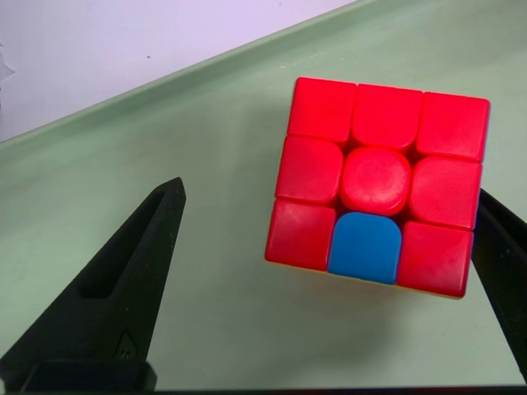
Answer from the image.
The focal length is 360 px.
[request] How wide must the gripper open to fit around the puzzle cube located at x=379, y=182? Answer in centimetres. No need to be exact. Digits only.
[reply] 6
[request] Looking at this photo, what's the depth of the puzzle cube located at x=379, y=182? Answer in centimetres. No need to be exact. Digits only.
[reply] 10
